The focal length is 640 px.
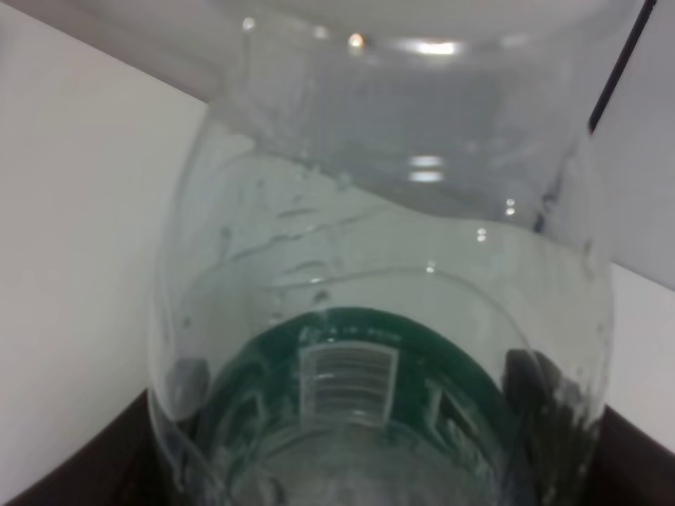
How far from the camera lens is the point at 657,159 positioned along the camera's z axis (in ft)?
0.85

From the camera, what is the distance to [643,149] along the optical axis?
0.26 metres

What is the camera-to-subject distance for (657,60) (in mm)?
239
